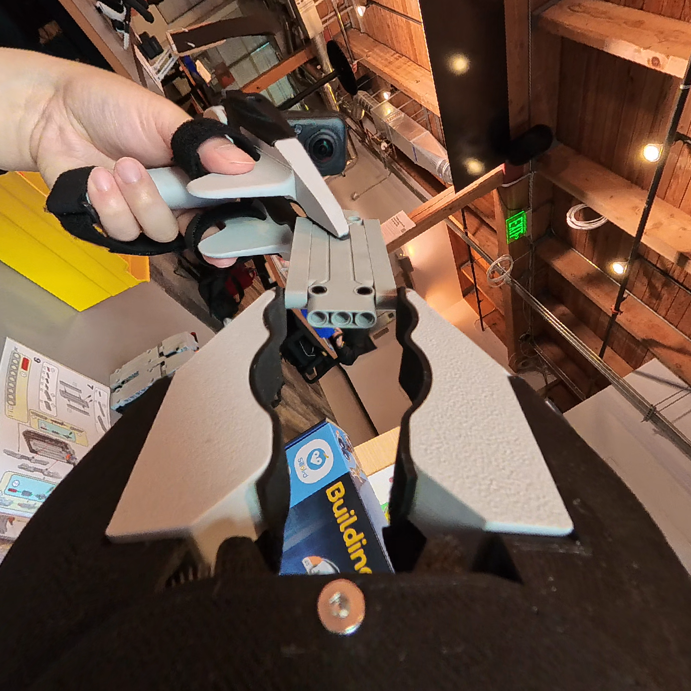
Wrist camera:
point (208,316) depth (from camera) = 3.18m
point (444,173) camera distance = 4.46m
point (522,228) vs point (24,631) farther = Point (522,228)
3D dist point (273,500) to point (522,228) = 4.76m
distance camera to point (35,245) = 0.45m
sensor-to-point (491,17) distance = 2.64m
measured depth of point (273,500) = 0.07m
